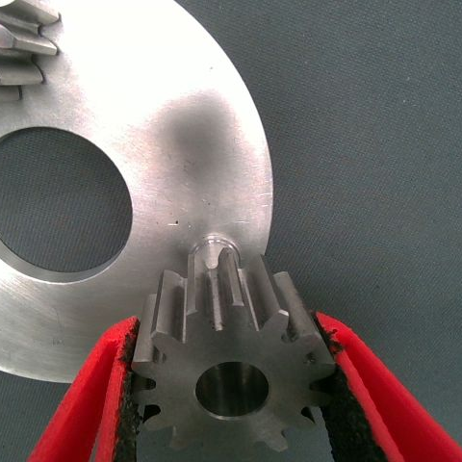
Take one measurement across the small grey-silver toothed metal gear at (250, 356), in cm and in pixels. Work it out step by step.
Real size ≈ 4.1 cm
Opposite edges: (138, 333), (330, 373)
Size in the image = √((330 − 138)² + (373 − 333)²) = 196 px
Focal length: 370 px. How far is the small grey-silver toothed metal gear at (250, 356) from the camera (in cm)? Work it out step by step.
Distance = focal length × real size / size in the image = 370 × 4.1 / 196 = 7.7 cm
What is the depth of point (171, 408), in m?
0.08
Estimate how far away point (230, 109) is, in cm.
9.9
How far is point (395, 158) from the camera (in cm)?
11.2
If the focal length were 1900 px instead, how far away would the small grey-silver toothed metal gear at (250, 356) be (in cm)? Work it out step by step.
Distance = focal length × real size / size in the image = 1900 × 4.1 / 196 = 39.7 cm
